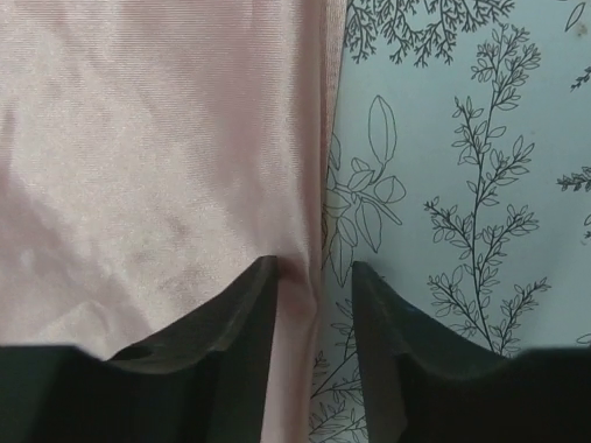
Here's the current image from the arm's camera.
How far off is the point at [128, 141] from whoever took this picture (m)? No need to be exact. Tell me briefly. About 0.15m.
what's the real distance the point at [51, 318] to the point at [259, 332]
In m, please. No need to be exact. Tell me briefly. Looks like 0.11m.
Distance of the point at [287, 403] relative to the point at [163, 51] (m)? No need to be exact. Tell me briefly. Approximately 0.12m.
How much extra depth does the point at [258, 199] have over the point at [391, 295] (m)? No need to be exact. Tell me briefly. Around 0.04m deeper.
